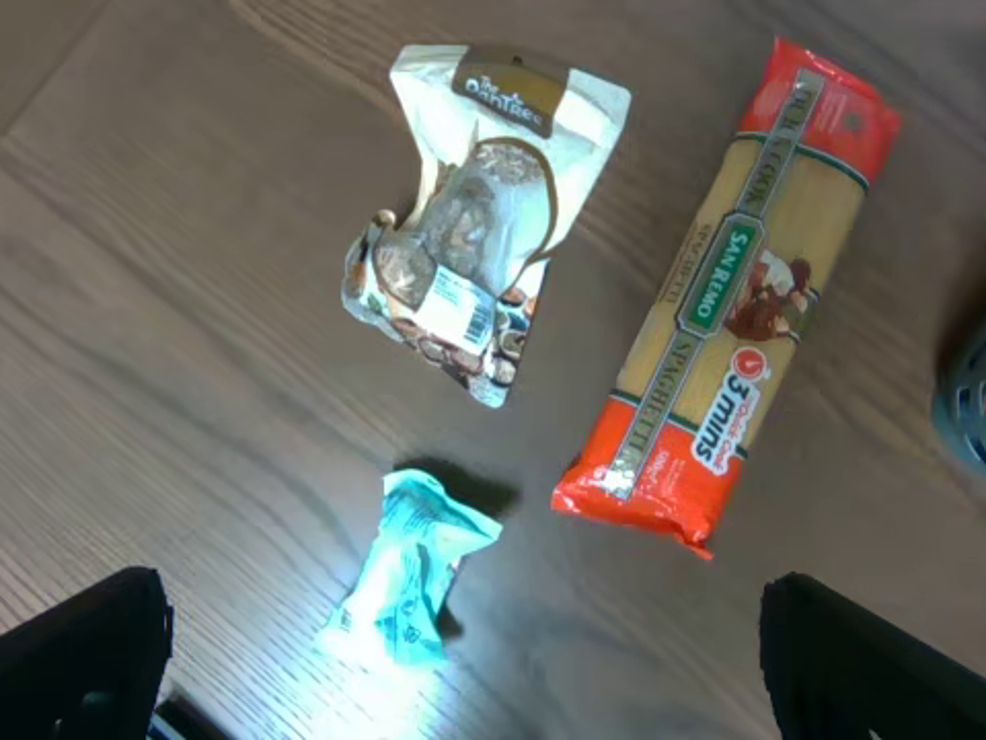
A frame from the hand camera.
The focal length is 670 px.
Q1. In the photo, do the fingertips sit to the right or to the left of the spaghetti packet seen at 652,475?
A1. left

Q2. In the picture, do the jaws of the gripper sit to the left or to the right of the teal packet seen at 378,630?
A2. right

Q3. In this photo, would you say the spaghetti packet seen at 652,475 is down or up from the teal packet seen at 378,630?
A3. up

